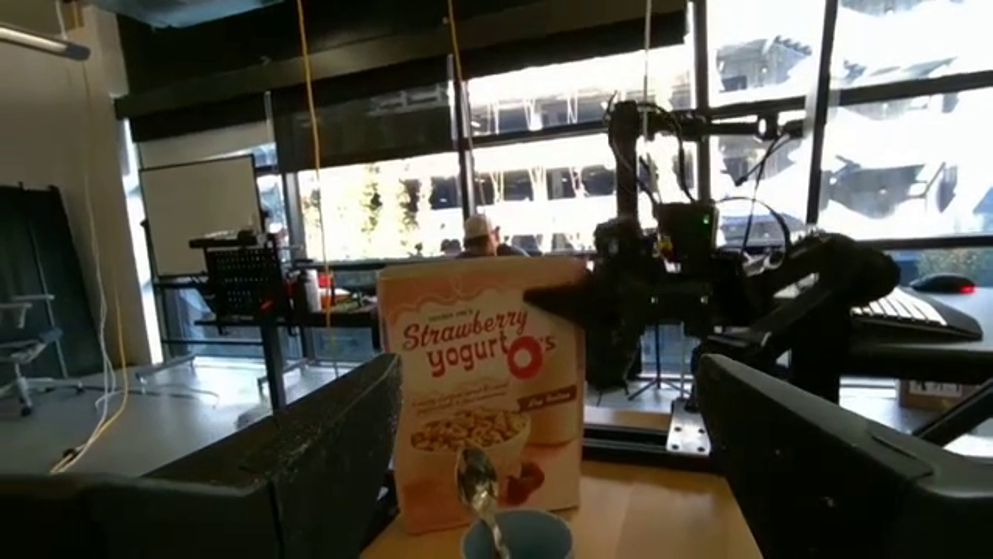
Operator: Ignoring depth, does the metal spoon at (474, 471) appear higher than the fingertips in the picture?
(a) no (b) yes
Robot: (a) no
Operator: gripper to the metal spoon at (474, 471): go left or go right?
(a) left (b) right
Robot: (a) left
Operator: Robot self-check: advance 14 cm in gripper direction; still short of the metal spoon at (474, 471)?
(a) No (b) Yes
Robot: (b) Yes
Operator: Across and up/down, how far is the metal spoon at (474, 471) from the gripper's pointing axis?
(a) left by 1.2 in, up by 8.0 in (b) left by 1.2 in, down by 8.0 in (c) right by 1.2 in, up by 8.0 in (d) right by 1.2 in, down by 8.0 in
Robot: (b) left by 1.2 in, down by 8.0 in
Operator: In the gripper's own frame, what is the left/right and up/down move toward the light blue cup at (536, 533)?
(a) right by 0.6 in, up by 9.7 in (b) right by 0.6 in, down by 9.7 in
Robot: (b) right by 0.6 in, down by 9.7 in
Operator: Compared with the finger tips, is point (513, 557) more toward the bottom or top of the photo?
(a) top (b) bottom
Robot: (b) bottom
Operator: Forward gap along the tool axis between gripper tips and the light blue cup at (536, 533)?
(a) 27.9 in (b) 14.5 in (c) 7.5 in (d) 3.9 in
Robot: (c) 7.5 in
